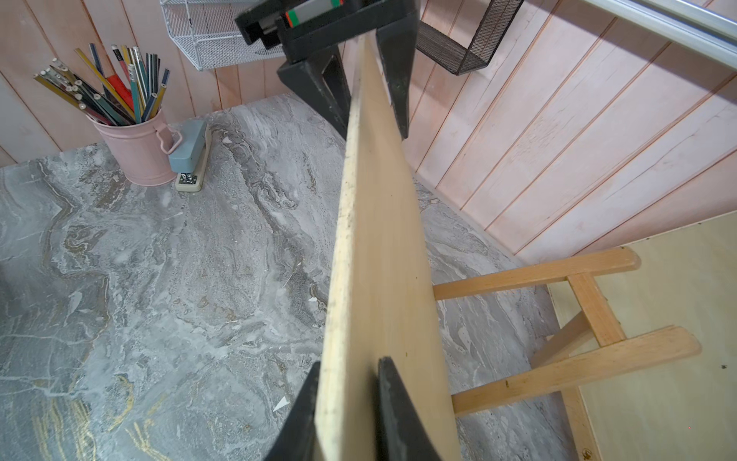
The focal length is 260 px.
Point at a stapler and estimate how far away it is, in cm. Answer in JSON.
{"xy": [187, 159], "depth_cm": 43.4}
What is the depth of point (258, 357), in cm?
34.6
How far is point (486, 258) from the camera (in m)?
0.532
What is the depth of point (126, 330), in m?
0.332
